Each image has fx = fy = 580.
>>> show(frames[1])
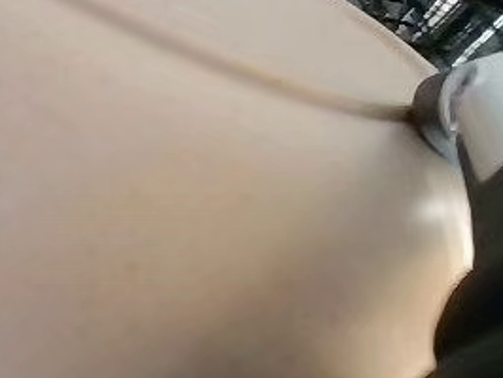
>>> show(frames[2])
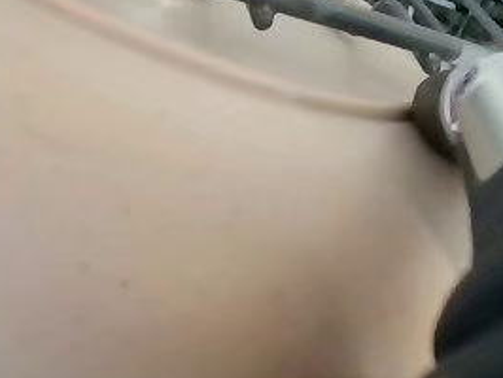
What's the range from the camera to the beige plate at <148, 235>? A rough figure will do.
8 centimetres
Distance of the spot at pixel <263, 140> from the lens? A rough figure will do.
9 centimetres
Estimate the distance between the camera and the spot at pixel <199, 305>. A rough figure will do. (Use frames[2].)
8 centimetres
